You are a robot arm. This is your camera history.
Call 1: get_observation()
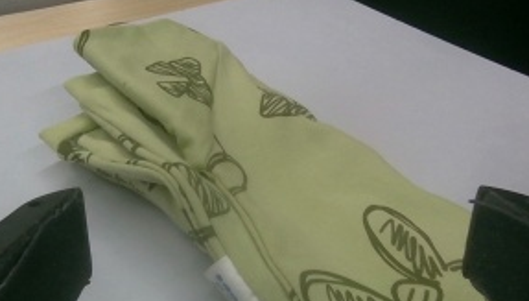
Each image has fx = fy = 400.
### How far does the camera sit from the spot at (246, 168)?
The camera is 18.8 cm from the spot at (246, 168).

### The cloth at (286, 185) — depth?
19.1 cm or so.

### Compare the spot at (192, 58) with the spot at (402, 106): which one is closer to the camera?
That's the spot at (192, 58).

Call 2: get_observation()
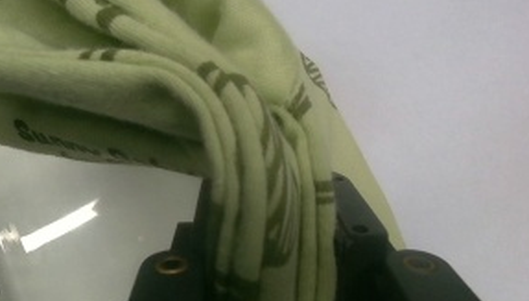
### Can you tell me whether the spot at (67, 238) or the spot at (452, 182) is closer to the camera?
The spot at (67, 238) is in front.

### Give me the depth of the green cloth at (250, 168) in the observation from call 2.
Estimated at 7.1 cm.

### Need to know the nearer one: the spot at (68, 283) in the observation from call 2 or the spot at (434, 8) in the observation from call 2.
That would be the spot at (68, 283) in the observation from call 2.

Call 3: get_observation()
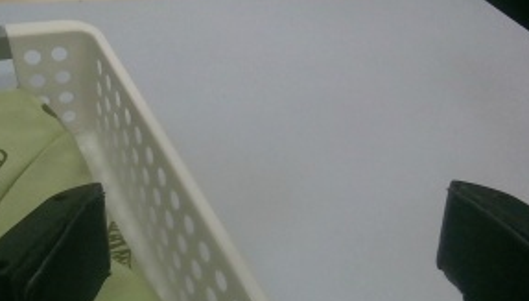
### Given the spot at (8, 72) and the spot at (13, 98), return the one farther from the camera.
The spot at (8, 72), I'd say.

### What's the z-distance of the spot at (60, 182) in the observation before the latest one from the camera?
Its depth is about 22.5 cm.

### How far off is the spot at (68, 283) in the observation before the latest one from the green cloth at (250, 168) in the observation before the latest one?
Approximately 19.3 cm.

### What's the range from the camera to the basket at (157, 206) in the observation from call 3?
The depth is 19.4 cm.

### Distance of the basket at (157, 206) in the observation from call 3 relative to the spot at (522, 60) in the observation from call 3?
Around 53.8 cm, point to point.

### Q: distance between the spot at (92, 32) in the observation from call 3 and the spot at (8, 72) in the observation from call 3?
My estimate is 10.9 cm.

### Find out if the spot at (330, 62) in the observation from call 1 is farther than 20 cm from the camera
yep

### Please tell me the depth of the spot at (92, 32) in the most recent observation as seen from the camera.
About 21.7 cm from the camera.

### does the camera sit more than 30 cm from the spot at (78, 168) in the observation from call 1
nope

